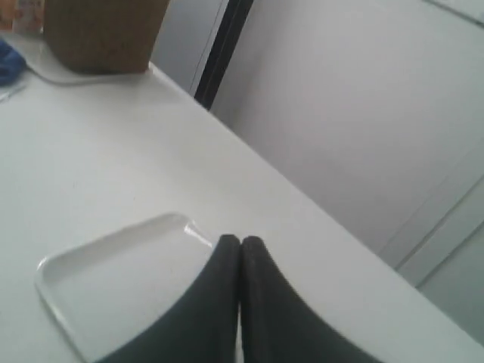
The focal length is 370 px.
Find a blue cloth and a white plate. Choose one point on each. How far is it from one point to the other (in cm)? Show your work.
Blue cloth: at (12, 62), depth ≈ 58.6 cm
White plate: at (108, 287), depth ≈ 36.7 cm
Gap across the image ≈ 36.0 cm
Depth gap = 58.6 − 36.7 = 21.9 cm
Distance = √(gap across the image² + depth gap²) = √(36.0² + 21.9²) = 42.1 cm
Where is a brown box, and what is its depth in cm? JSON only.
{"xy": [94, 35], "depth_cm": 66.3}
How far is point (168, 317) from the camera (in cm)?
7.2
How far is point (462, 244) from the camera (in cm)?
93.4
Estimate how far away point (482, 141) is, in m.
0.860
